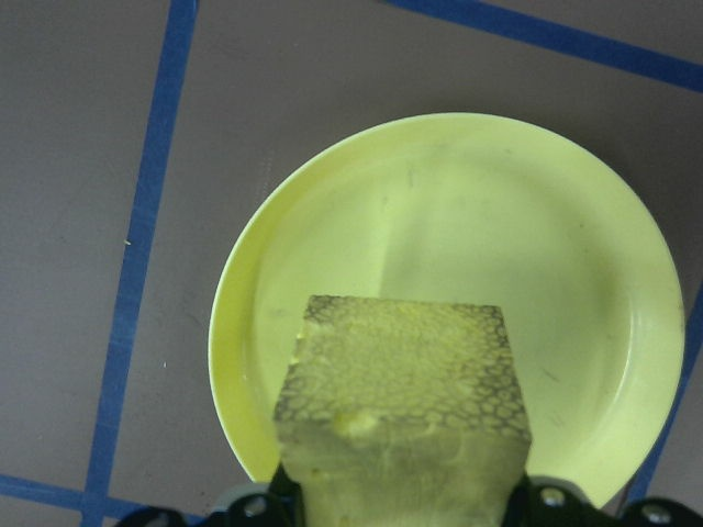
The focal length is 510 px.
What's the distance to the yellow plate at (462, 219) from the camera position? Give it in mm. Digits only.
205
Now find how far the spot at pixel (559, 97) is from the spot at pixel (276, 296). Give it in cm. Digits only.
13.8
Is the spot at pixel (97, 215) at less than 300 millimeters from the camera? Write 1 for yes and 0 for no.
1
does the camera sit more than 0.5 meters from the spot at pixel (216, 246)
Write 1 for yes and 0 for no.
0
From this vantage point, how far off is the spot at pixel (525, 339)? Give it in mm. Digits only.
214
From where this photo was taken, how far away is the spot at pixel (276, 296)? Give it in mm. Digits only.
206
